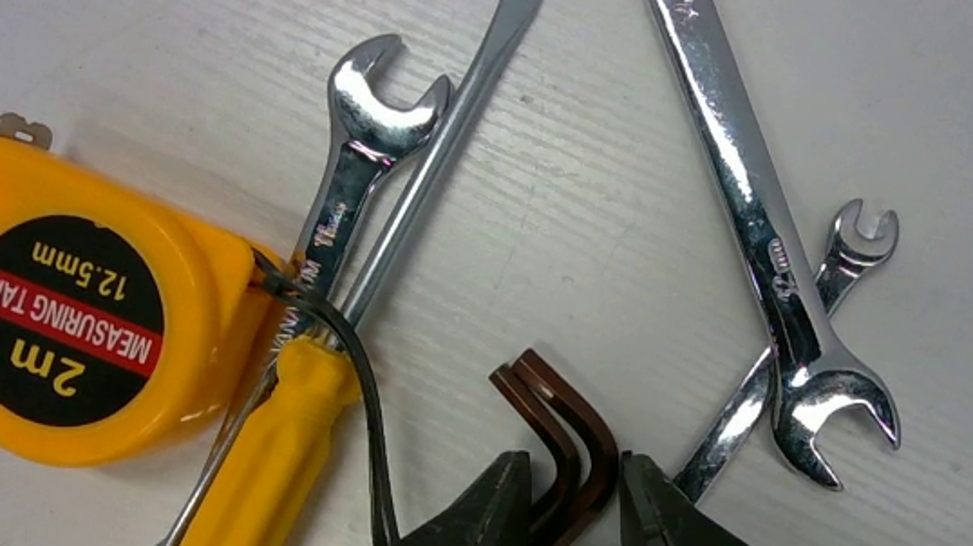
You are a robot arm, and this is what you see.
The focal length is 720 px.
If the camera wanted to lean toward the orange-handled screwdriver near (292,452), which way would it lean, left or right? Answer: left
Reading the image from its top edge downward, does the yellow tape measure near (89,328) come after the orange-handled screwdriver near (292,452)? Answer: no
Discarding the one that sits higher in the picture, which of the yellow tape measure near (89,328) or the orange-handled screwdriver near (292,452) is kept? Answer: the orange-handled screwdriver
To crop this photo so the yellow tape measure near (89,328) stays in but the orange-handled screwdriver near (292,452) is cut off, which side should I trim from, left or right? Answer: right
